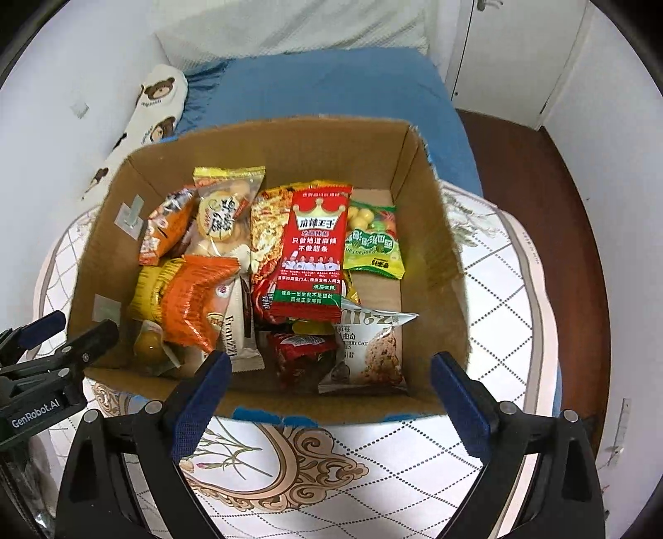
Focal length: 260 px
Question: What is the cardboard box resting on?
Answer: A table with a patterned white cover

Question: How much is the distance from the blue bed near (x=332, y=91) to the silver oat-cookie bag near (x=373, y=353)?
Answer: Approximately 1137 mm

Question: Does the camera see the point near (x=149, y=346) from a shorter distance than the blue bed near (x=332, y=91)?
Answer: Yes

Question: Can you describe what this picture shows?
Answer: An open cardboard box of colorful packaged snacks sits on a table with a patterned white cover, with black gripper jaws in front and a blue bed behind.

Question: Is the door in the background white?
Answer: Yes, it is white.

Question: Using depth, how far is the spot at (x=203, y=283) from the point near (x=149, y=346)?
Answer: Approximately 108 mm

